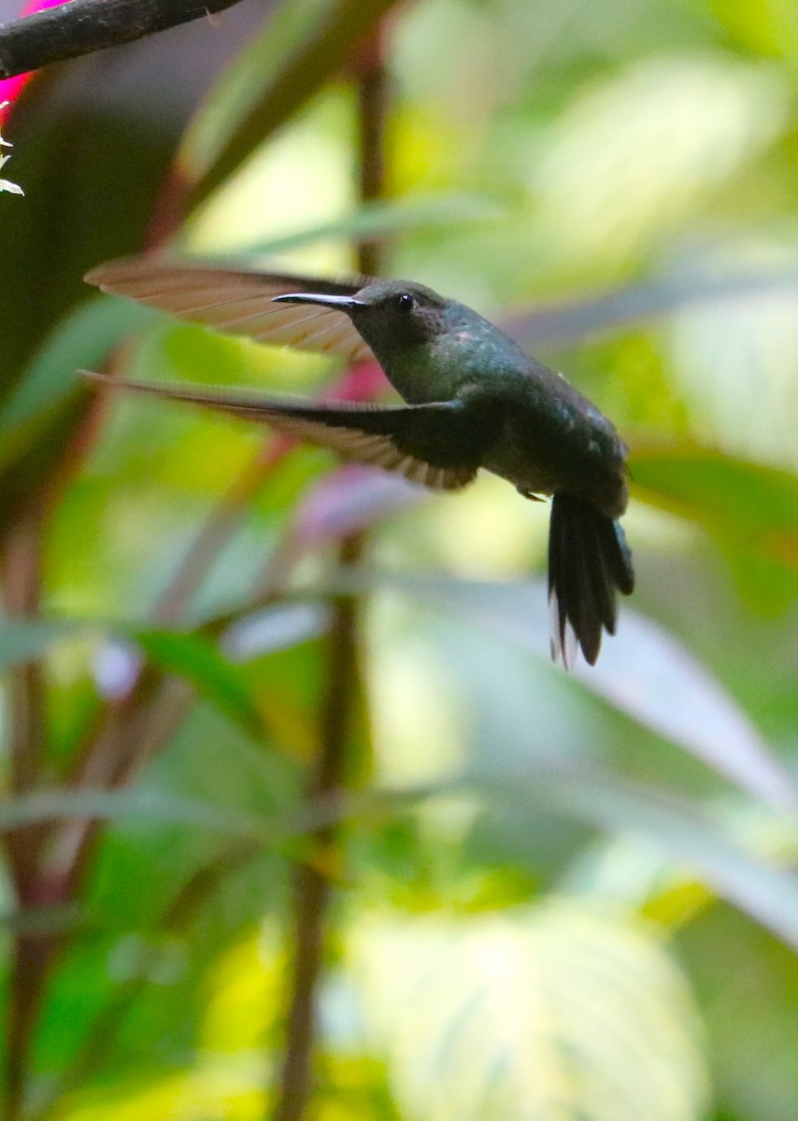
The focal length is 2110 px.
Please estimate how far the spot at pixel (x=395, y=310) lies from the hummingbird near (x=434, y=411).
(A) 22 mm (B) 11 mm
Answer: (A) 22 mm
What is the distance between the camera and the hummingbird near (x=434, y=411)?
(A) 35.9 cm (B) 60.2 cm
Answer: (A) 35.9 cm
